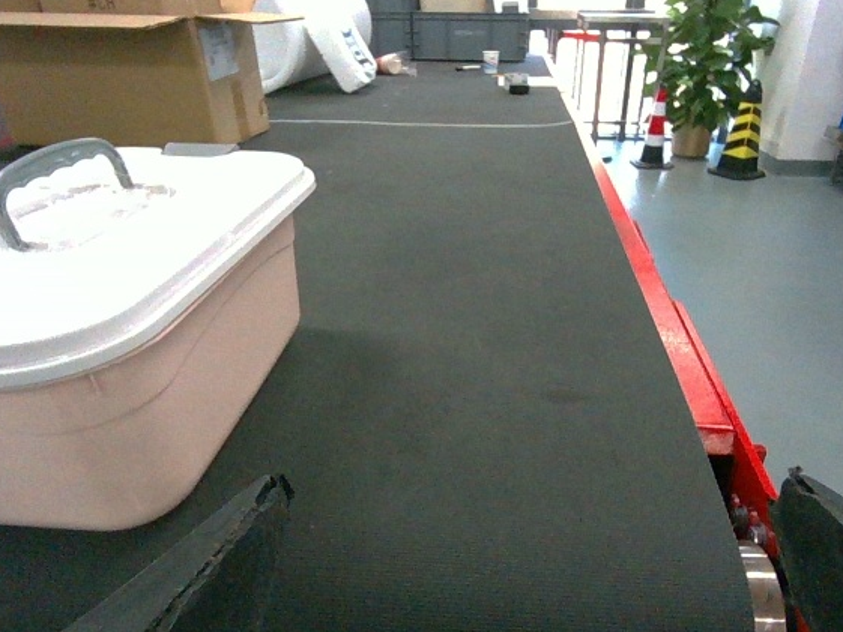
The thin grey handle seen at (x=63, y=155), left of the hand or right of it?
Left, I think.

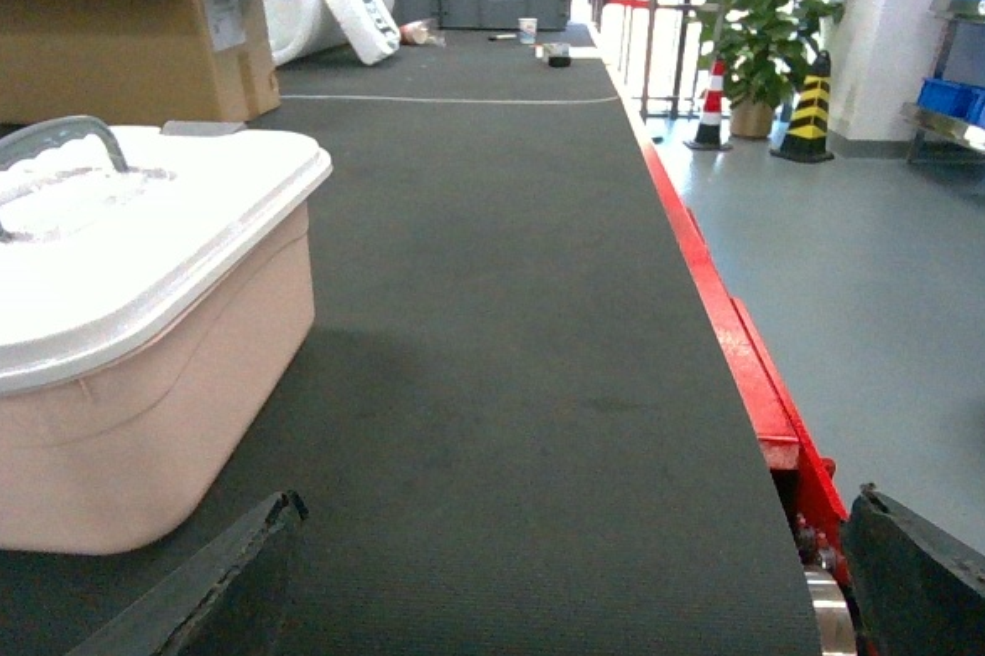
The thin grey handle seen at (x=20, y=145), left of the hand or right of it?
Left, I think.

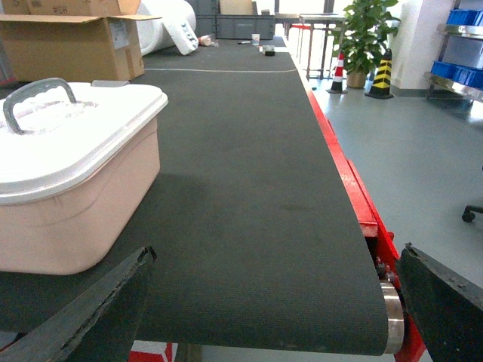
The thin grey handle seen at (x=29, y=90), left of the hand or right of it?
Left, I think.

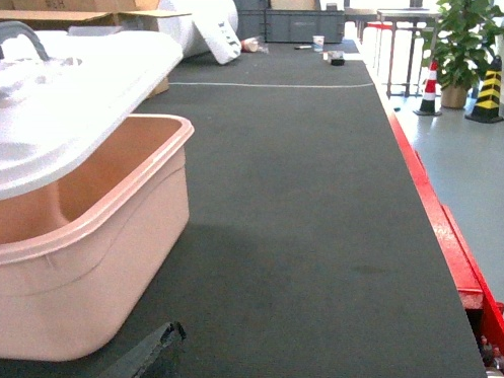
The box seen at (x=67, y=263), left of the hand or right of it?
Left, I think.

